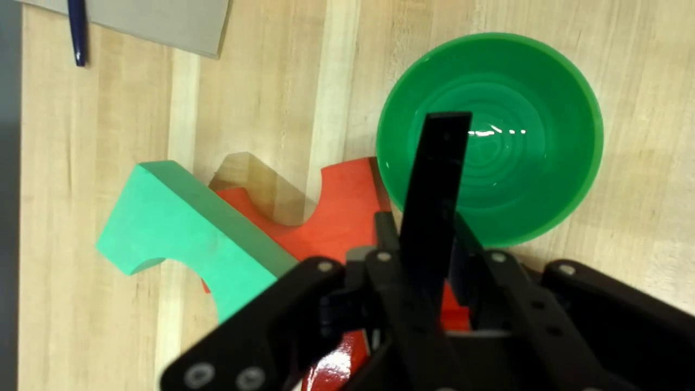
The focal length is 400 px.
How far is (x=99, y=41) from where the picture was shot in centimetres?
36.0

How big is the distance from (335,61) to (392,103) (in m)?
0.084

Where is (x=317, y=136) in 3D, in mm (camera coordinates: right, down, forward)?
(-24, -46, 310)

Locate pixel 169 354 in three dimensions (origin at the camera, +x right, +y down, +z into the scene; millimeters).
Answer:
(-168, 150, 376)

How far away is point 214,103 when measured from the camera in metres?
0.333

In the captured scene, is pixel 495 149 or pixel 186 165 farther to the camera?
pixel 186 165

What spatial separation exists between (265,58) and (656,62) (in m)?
0.265

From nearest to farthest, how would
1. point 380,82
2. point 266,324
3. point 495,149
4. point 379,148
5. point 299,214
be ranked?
point 266,324 → point 379,148 → point 495,149 → point 380,82 → point 299,214

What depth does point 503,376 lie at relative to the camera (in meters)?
0.082

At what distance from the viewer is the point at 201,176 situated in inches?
13.57

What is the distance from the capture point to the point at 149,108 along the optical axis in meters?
0.353

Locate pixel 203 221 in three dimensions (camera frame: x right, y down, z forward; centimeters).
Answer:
(-9.3, 1.7, 25.6)

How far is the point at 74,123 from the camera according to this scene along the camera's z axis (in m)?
0.379

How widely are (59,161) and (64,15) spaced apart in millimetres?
135

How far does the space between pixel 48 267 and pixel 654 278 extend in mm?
527

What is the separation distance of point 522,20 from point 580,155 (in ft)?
0.332

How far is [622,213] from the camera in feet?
0.843

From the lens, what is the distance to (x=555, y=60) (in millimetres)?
211

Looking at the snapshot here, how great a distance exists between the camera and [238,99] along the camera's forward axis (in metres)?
0.327

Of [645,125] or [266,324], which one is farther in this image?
[645,125]

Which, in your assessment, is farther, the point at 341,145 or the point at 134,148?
the point at 134,148

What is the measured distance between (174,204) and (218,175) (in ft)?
0.270

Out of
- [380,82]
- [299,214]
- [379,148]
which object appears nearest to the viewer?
[379,148]
